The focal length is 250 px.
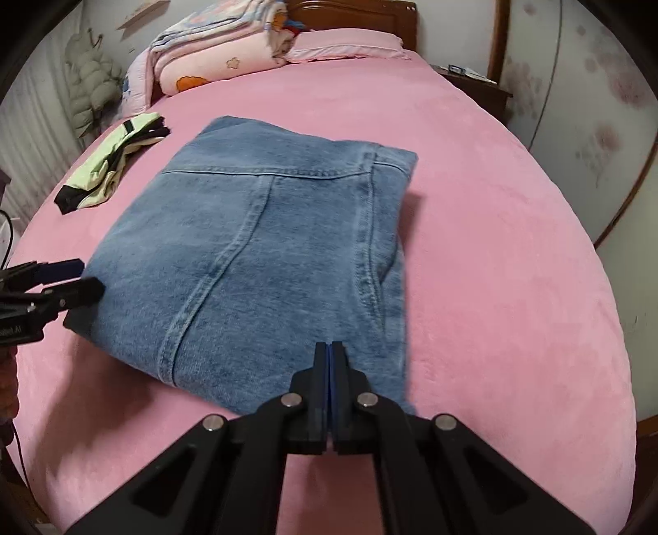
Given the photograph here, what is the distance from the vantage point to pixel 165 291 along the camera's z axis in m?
0.137

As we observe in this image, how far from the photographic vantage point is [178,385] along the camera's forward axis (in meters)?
0.121

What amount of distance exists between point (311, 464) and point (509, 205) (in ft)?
1.057

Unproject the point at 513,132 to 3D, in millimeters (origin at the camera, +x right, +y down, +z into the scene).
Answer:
(1143, -939, 1046)

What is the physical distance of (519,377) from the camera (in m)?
0.132

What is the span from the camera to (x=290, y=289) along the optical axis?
151 millimetres

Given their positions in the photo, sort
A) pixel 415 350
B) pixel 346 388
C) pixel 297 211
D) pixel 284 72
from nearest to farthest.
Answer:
pixel 346 388 → pixel 415 350 → pixel 297 211 → pixel 284 72

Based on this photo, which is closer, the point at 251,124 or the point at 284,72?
the point at 251,124

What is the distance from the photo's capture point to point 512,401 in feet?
0.409

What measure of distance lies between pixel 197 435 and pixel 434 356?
141 millimetres

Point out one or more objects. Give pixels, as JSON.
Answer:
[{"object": "nightstand", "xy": [473, 82]}]

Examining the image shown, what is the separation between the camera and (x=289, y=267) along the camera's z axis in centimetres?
15.9

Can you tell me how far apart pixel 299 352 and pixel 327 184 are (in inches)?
5.42

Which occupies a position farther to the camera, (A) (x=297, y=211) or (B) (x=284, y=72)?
(B) (x=284, y=72)

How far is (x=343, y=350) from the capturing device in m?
0.113

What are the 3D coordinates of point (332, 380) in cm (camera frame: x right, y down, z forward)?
(0.1, 3.8, 9.4)

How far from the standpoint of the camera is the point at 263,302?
14.5 centimetres

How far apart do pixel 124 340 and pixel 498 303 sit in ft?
0.883
